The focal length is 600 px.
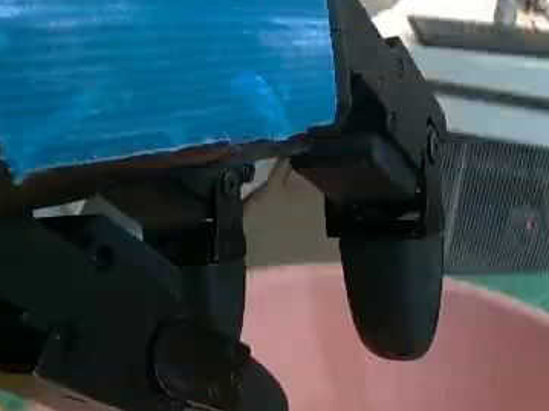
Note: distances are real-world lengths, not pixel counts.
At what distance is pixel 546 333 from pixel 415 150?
0.14m

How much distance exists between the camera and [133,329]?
0.09m

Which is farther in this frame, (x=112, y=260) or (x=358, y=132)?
(x=358, y=132)

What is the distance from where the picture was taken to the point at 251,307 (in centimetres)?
22.7

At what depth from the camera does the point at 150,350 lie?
0.10 meters

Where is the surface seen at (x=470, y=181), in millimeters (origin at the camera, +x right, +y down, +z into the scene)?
(406, -51, 1211)

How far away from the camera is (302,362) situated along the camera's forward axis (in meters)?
0.24

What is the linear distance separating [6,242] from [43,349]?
14mm

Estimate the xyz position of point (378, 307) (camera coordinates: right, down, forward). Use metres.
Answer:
(0.025, 0.025, 0.144)

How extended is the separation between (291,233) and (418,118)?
67.49 inches

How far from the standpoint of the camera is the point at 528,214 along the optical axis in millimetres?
1188

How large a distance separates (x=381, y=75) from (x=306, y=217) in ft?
5.98

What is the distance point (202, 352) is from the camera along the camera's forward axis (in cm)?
11.1

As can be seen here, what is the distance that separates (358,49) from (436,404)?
179mm

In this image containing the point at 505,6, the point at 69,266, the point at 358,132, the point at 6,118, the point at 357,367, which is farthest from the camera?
the point at 505,6

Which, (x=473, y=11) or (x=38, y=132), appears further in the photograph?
(x=473, y=11)

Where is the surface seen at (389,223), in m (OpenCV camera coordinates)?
(0.027, 0.004, 0.141)

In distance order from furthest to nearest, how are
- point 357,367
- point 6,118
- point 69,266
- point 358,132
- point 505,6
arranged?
point 505,6 > point 357,367 > point 358,132 > point 69,266 > point 6,118

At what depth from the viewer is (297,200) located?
2.06m

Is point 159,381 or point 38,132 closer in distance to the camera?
point 38,132

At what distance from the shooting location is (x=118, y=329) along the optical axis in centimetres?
8.9

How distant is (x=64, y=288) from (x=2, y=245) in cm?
1.0

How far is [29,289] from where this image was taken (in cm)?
7.7
